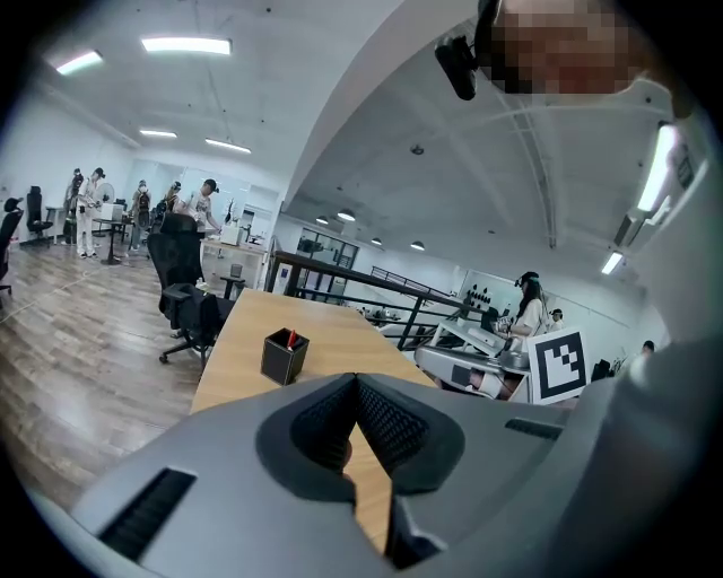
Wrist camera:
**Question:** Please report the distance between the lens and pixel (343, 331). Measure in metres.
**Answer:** Around 0.892 m.

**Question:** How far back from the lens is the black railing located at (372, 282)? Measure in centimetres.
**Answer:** Roughly 152.1 cm.

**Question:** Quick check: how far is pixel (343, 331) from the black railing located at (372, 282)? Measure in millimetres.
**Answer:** ~716 mm

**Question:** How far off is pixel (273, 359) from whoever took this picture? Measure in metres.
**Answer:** The camera is 0.395 m from pixel (273, 359).

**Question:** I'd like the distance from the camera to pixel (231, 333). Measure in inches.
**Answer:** Maybe 20.2 in.

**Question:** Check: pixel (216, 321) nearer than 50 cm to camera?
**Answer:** no

